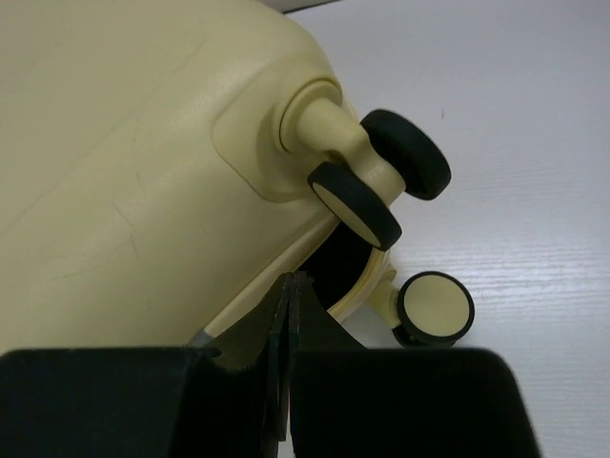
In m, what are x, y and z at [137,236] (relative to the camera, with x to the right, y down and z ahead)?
(-0.072, 0.002, 0.161)

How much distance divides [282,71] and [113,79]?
80 mm

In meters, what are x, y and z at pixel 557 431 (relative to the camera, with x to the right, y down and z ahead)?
(0.178, 0.142, 0.266)

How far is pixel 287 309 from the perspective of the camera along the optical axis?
0.10 metres

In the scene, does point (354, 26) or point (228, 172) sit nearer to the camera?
point (228, 172)

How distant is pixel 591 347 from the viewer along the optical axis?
0.915 feet

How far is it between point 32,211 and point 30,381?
0.518 ft

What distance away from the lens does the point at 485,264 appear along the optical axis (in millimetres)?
324

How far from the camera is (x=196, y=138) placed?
0.17 m

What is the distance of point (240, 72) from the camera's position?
0.17 metres

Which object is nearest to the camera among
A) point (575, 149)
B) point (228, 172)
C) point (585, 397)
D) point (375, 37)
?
point (228, 172)

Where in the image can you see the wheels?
[367, 200]

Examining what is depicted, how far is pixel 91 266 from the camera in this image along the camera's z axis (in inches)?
6.19

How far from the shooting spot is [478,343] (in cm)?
30.2

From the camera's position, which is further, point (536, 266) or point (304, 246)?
point (536, 266)

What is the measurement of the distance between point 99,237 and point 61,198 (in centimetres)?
2.4

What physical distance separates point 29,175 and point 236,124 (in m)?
0.09

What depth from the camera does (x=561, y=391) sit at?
0.898 ft
